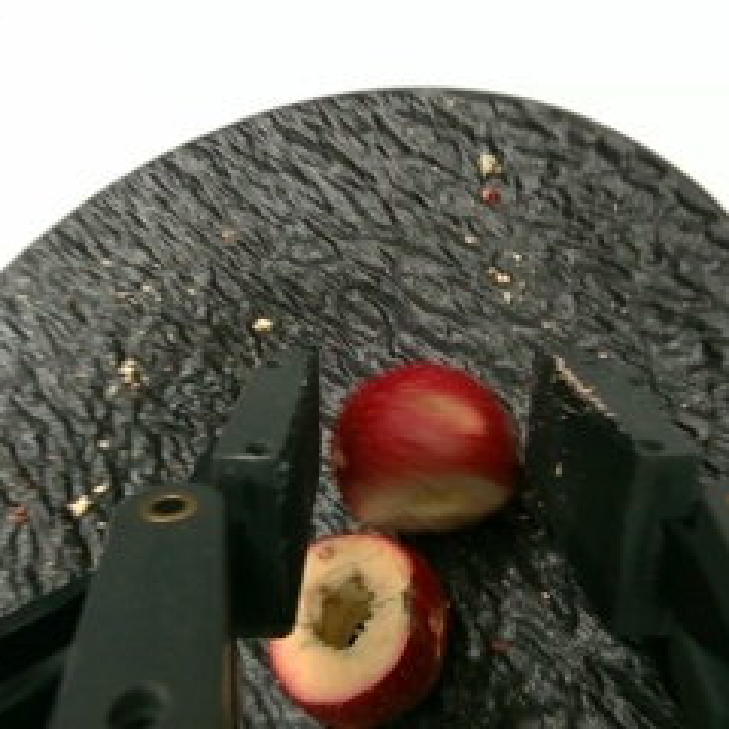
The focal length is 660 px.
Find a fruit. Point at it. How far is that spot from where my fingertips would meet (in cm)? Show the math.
Where the fingertips would meet: at (430, 402), depth ≈ 11.2 cm
Fruit: at (426, 441), depth ≈ 8.9 cm
Forward = object depth - fingertip depth = 8.9 - 11.2 = -2.3 cm
Right of the fingertips ≈ -0.2 cm
Down from the fingertips ≈ 0.4 cm
Total distance = sqrt(forward^2 + right^2 + down^2) = sqrt((-2.3)^2 + (-0.2)^2 + 0.4^2) = 2.3 cm
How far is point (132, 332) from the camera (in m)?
0.177
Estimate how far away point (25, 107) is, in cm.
31.6
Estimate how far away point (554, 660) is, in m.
0.100
